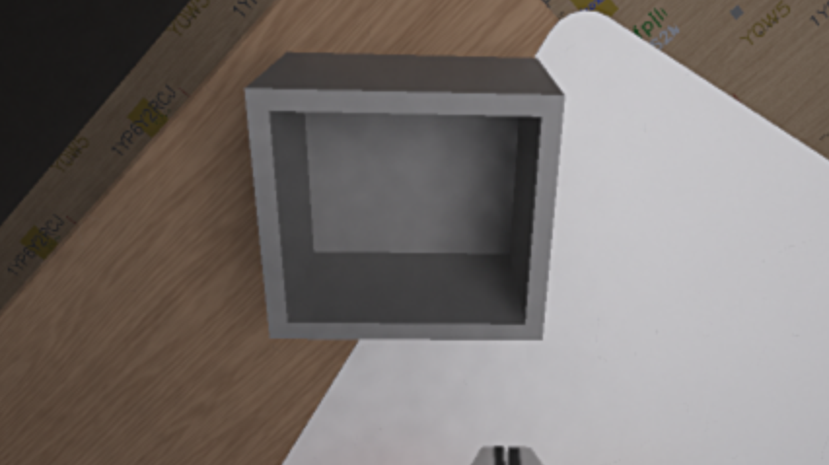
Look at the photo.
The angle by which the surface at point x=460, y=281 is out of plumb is 0 deg.
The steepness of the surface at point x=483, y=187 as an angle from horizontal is 0 deg.
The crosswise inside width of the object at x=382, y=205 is 8.6 cm.
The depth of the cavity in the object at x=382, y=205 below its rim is 6.6 cm.
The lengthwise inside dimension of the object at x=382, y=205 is 9.6 cm.
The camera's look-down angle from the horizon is 66 deg.
